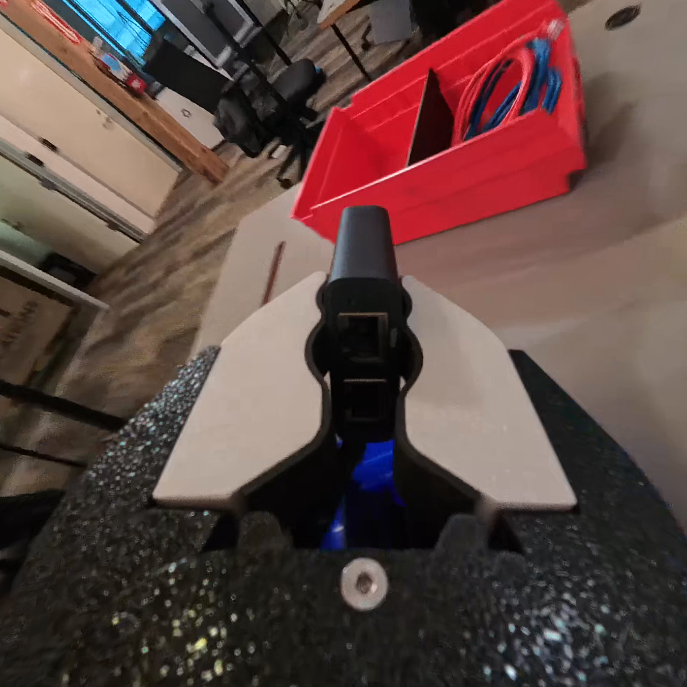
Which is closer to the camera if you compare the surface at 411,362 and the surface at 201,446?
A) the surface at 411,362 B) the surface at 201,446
B

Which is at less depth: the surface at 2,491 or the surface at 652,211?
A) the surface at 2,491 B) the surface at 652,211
B

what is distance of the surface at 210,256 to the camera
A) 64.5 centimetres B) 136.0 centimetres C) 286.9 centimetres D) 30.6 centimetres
C

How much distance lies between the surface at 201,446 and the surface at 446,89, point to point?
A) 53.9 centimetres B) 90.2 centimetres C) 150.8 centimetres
A

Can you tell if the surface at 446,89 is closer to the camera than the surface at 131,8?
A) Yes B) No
A

